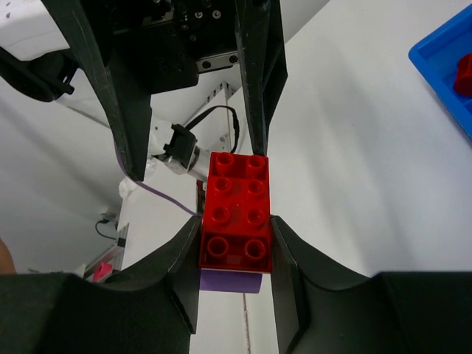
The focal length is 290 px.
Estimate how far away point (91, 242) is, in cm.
157.1
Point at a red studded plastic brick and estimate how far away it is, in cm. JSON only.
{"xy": [237, 235], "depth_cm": 12.8}
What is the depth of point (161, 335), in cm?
6.6
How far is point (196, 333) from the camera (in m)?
0.521
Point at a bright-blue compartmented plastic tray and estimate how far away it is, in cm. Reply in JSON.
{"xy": [436, 54], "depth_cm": 32.9}
